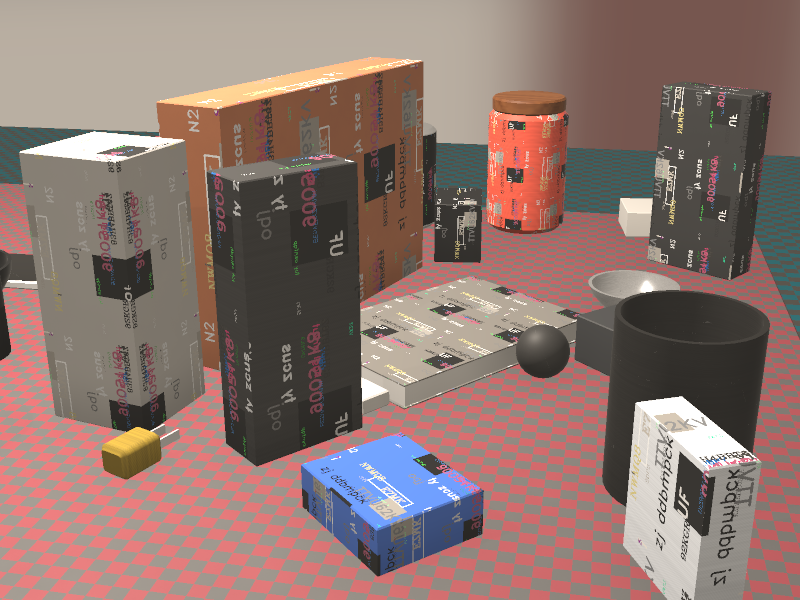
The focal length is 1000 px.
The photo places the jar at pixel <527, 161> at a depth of 105.6 cm.
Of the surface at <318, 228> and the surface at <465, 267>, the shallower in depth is the surface at <318, 228>.
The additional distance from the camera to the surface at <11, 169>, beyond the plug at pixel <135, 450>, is 413.8 cm.
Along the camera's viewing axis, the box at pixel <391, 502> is 52.9 cm out.
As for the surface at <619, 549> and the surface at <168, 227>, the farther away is the surface at <168, 227>.
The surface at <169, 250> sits 65.6 cm from the camera.
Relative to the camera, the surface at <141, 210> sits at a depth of 62.3 cm.
